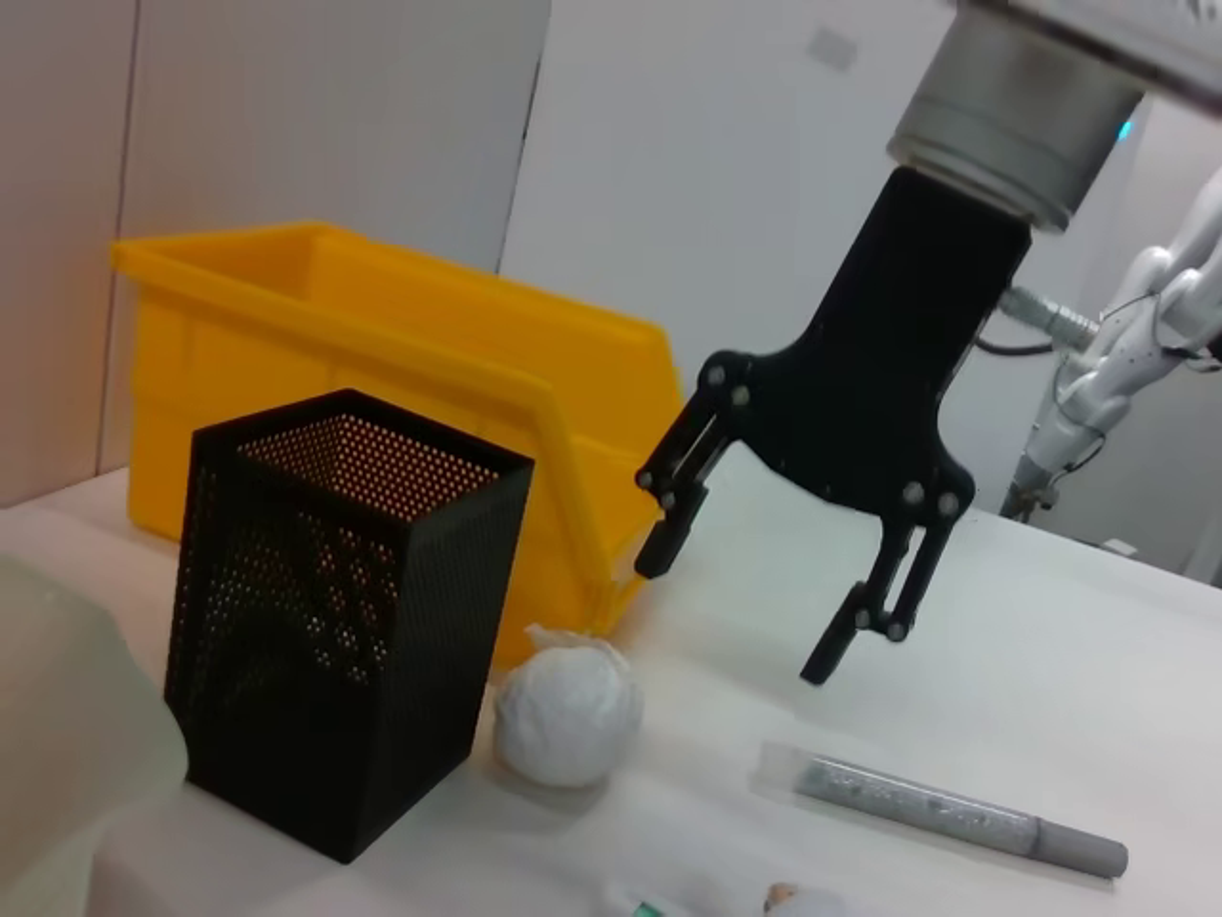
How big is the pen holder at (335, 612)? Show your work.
True span ~ 13.3 cm
Edges: (280, 829), (375, 400)
Apparent span = sqrt((375 - 280)**2 + (829 - 400)**2) = 439 px
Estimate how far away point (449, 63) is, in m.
0.706
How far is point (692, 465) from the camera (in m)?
0.371
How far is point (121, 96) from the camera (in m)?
0.467
